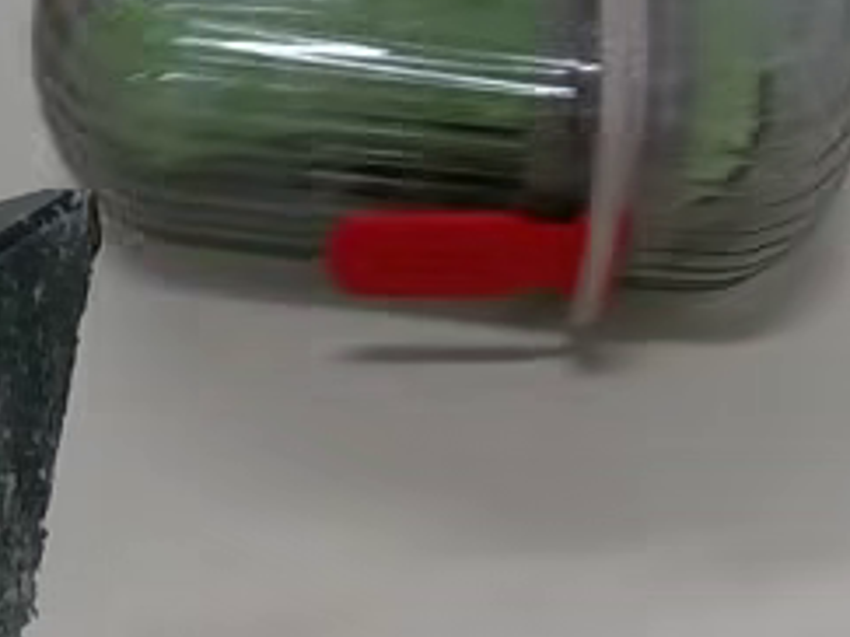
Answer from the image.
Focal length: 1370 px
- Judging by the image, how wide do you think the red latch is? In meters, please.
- 0.011 metres
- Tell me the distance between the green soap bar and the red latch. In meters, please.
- 0.028 metres
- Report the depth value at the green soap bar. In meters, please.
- 0.158 metres
